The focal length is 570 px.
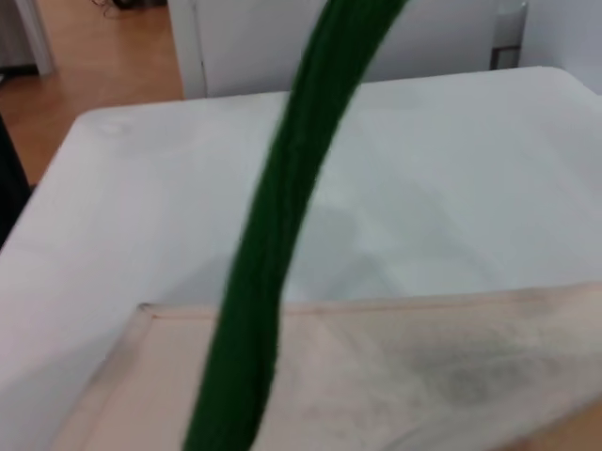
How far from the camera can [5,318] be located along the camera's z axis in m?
0.398

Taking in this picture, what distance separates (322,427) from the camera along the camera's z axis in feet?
1.016

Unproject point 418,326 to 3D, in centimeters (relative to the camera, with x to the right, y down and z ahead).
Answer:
(7.1, 6.4, 36.5)

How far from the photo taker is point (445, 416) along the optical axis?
309 mm

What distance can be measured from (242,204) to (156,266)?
9.9 cm

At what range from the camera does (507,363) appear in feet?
1.102

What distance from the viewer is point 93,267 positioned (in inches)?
17.22

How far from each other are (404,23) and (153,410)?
57.3 centimetres

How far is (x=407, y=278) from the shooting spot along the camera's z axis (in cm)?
40.3

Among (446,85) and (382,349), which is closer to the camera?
(382,349)

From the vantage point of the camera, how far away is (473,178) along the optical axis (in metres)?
0.505

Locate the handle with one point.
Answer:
(283,236)

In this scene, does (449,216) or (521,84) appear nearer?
(449,216)

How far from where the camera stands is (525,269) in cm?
40.4

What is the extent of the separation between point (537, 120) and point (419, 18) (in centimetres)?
22.0

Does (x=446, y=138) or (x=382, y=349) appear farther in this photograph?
(x=446, y=138)

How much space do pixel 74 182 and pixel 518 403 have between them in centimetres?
43.3

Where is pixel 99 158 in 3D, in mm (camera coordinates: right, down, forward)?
(-212, -70, 584)
